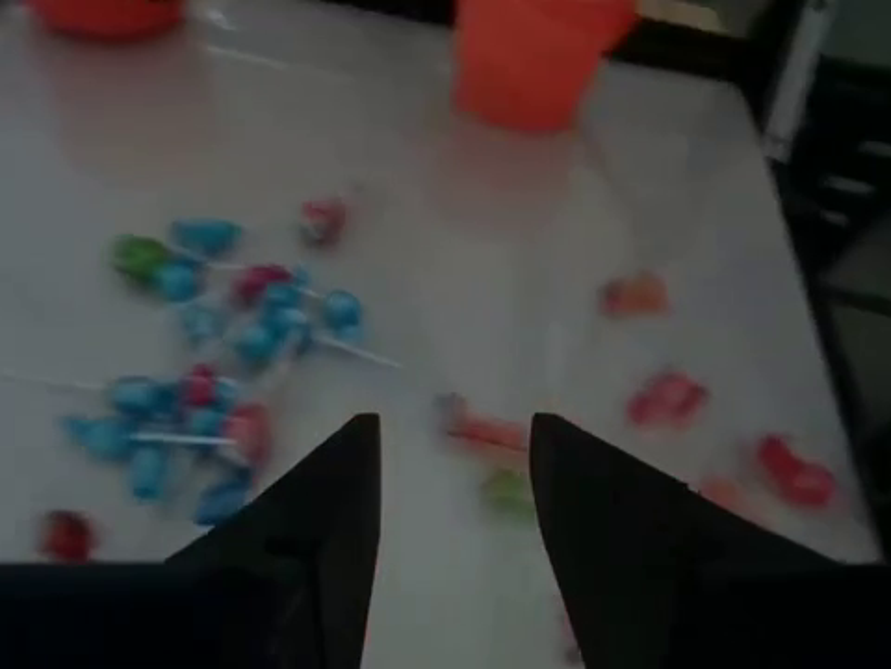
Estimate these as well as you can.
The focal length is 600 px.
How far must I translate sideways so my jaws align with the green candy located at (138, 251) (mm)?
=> 168 millimeters to the left
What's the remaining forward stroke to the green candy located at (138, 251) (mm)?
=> around 252 millimeters
